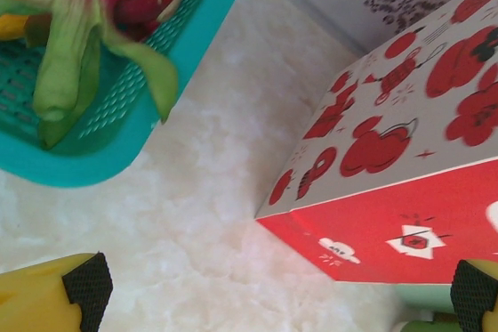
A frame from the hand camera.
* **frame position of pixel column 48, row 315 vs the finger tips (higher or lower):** lower
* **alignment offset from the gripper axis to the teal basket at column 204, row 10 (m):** left: 0.047 and up: 0.053
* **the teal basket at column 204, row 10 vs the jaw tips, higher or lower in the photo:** higher
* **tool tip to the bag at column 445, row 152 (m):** 0.116
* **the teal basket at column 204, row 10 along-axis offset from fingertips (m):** 0.160
